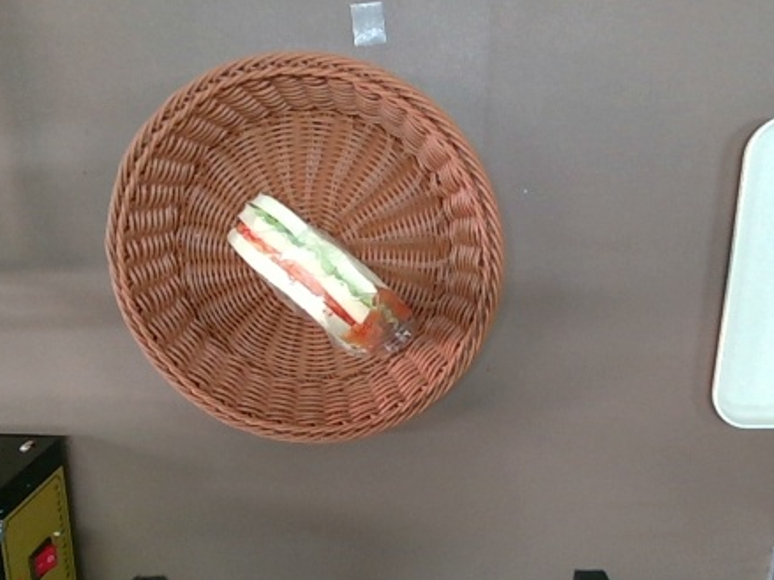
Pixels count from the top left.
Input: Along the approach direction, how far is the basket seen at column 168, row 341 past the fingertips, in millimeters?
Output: 378
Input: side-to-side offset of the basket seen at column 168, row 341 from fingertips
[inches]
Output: left by 7.2
